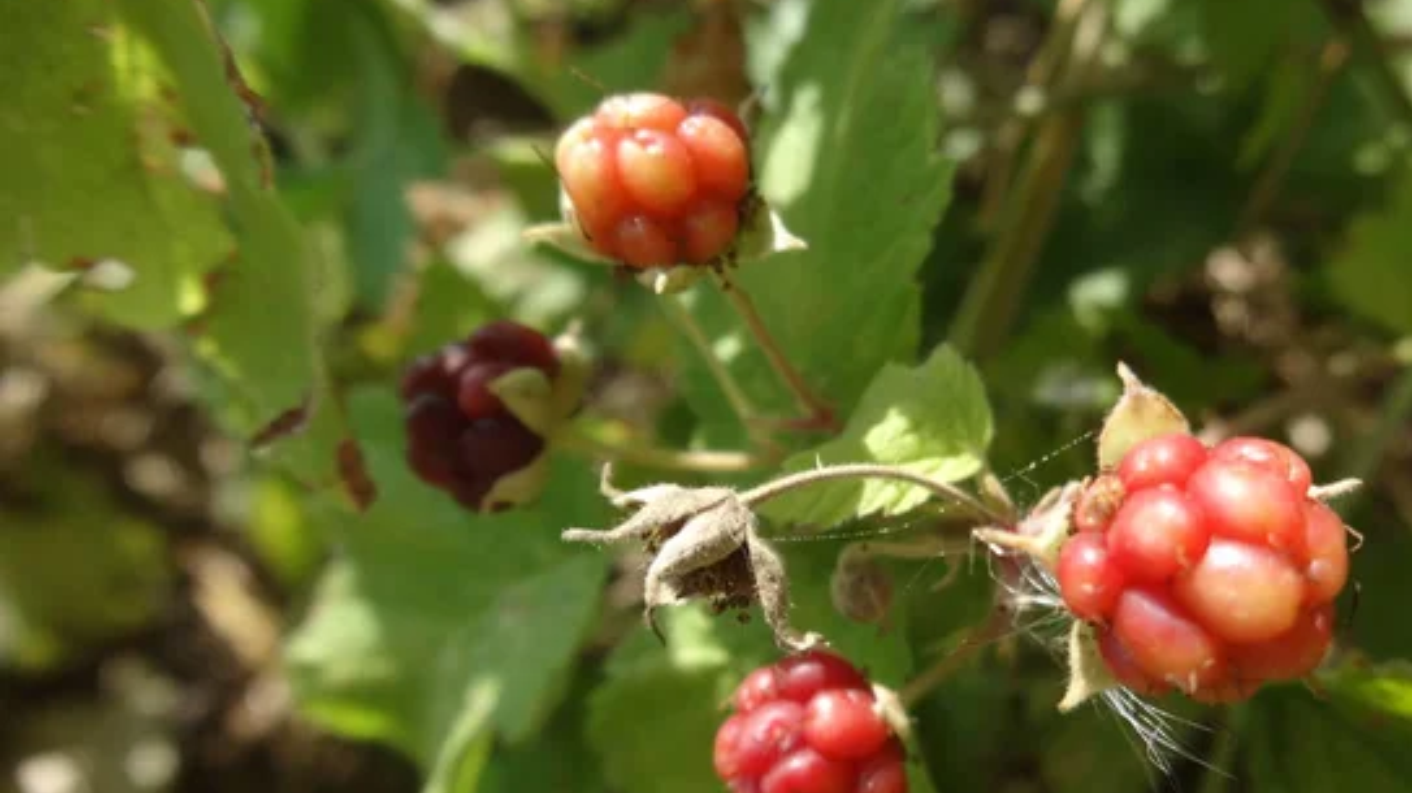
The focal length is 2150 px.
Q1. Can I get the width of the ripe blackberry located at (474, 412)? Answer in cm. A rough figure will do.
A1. The real width of the ripe blackberry located at (474, 412) is roughly 1cm.

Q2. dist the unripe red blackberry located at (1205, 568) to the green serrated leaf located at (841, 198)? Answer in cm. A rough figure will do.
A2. The straight-line distance between the unripe red blackberry located at (1205, 568) and the green serrated leaf located at (841, 198) is 4cm.

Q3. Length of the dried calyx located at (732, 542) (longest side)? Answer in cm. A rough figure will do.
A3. The estimate for the length of the dried calyx located at (732, 542) is 2cm.

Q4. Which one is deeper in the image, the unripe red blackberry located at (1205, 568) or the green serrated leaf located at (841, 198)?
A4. Between the green serrated leaf located at (841, 198) and the unripe red blackberry located at (1205, 568), the object deeper in the scene is the green serrated leaf.

